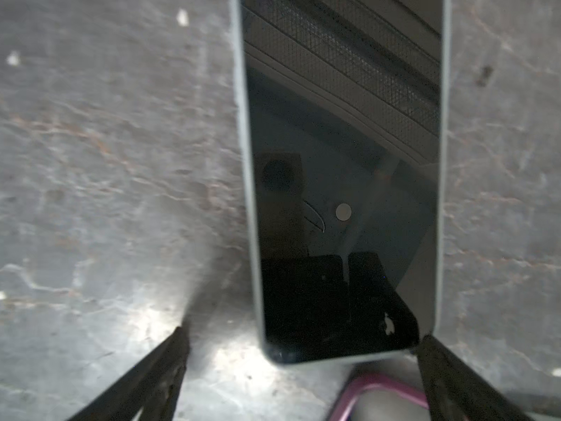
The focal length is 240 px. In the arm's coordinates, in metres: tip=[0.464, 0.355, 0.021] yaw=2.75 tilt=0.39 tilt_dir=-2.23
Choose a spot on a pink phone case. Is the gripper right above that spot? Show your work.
Pink phone case: pixel (378, 396)
Going straight down, the gripper lands at: (299, 334)
Error right in the image ≈ 0.034 m
Error up in the image ≈ -0.026 m
Image right, in the arm's axes = (cos(yaw), sin(yaw)) = (cos(2.75), sin(2.75)) = (-0.924, 0.382)
Image up, in the arm's axes = (-sin(yaw), cos(yaw)) = (-0.382, -0.924)
Move = error right × image right + error up × image up = 0.034 × (-0.924, 0.382) + (-0.026) × (-0.382, -0.924) = (-0.021, 0.037) m
New position = tip + move = (0.464, 0.355) + (-0.021, 0.037) = (0.443, 0.392) m
Length of the move = √((-0.021)² + 0.037²) = 0.043 m
Lined up (within 0.02 m)? 0.043 ≥ 0.02, so no
